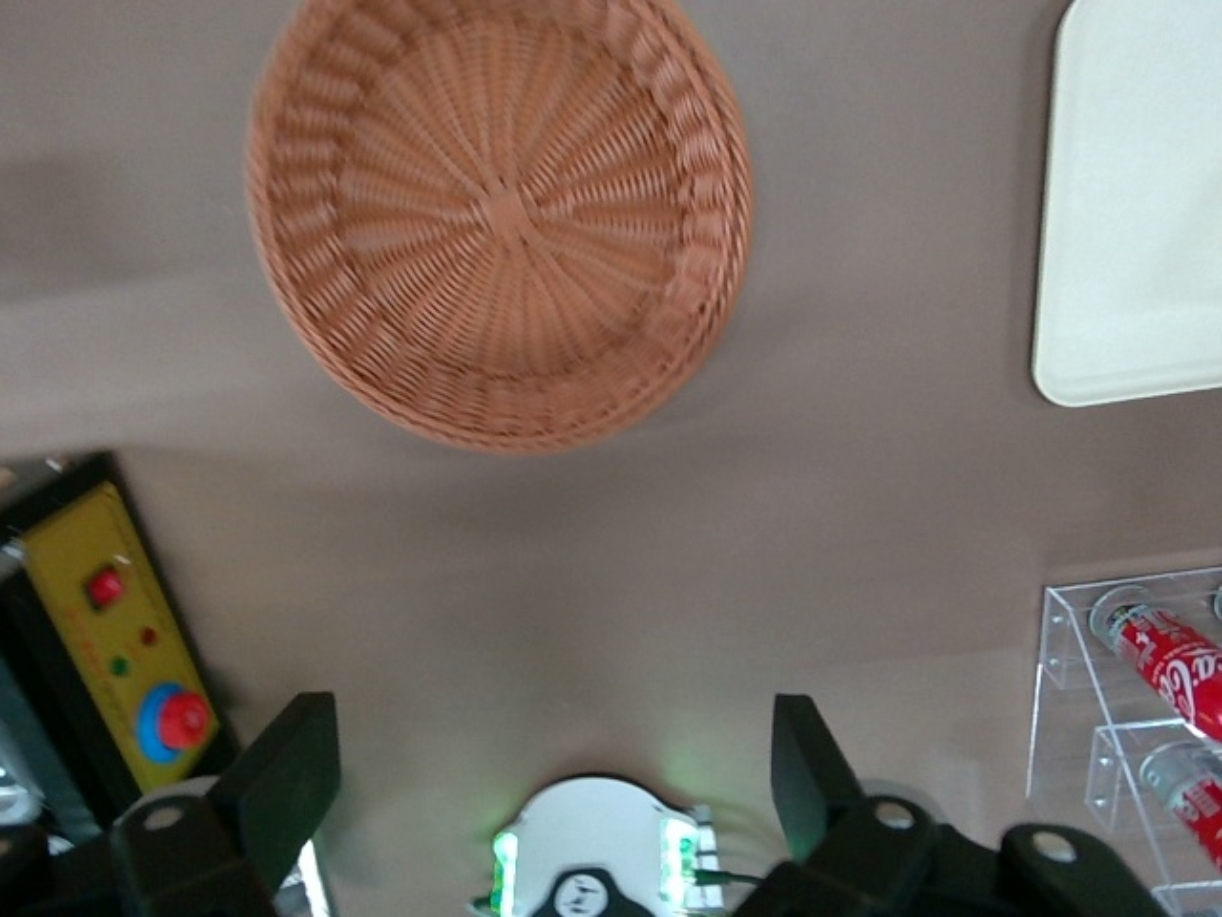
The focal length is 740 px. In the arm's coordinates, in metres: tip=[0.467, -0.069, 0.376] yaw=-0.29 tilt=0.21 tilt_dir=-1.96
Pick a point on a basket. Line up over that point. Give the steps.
Basket: pixel (495, 209)
Going straight down, the gripper lands at: (605, 353)
Gap right in the image: about -0.068 m
Gap up in the image: about 0.092 m
Image right, in the arm's axes = (cos(yaw), sin(yaw)) = (cos(-0.29), sin(-0.29)) = (0.958, -0.286)
Image up, in the arm's axes = (-sin(yaw), cos(yaw)) = (0.286, 0.958)
Move = gap right * image right + gap up * image up = -0.068 * (0.958, -0.286) + 0.092 * (0.286, 0.958) = (-0.039, 0.108) m
New position = tip + move = (0.467, -0.069) + (-0.039, 0.108) = (0.428, 0.039) m
Length of the move = sqrt((-0.039)^2 + 0.108^2) = 0.115 m
Lined up already (within 0.02 m)? 0.115 >= 0.02, so no
